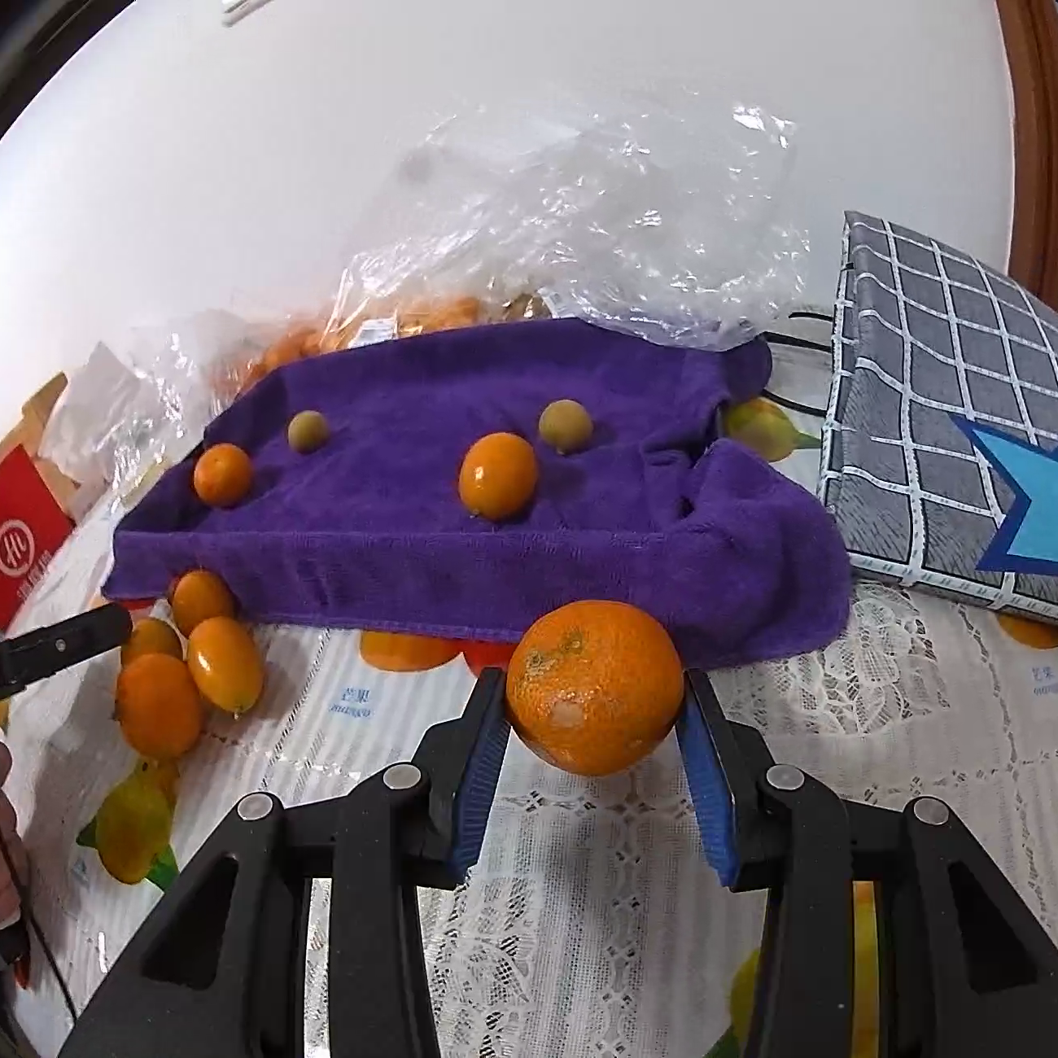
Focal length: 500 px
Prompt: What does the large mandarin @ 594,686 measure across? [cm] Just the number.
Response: 3.9

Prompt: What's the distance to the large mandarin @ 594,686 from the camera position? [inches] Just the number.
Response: 3.9

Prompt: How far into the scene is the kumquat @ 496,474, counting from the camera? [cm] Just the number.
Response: 19.4

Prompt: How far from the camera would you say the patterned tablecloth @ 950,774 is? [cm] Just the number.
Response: 10.9

